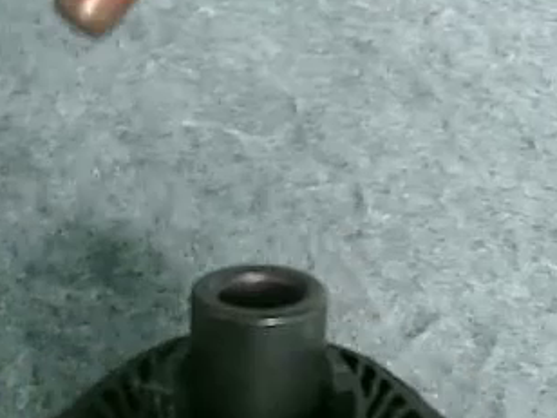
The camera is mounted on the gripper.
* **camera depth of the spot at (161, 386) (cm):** 11.3
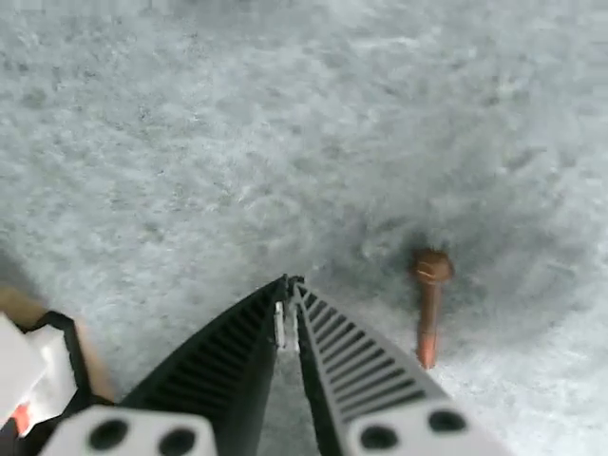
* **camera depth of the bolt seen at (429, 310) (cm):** 22.3
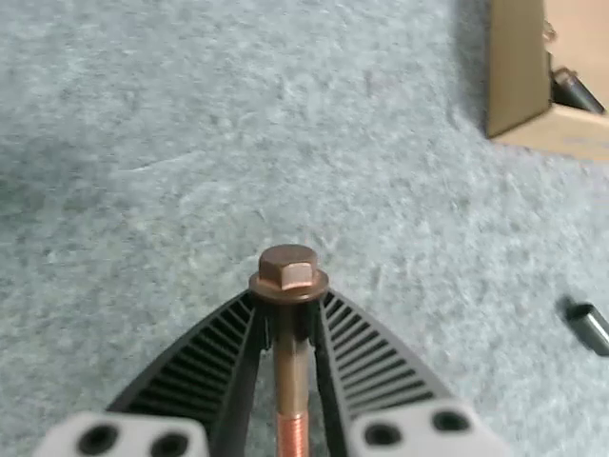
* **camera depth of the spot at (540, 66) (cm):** 25.0
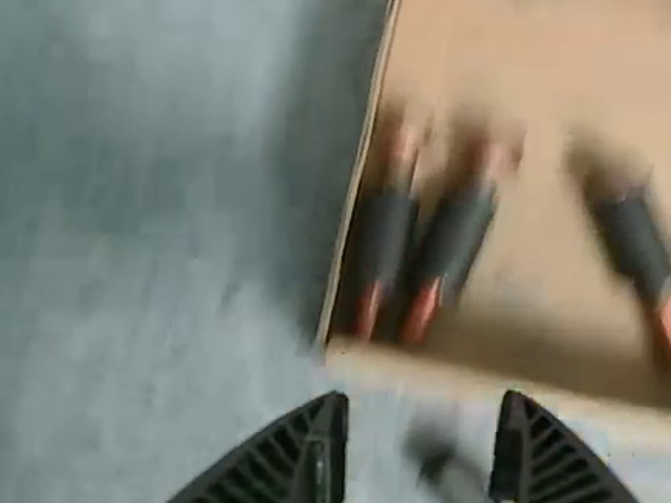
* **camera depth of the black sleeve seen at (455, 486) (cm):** 21.3
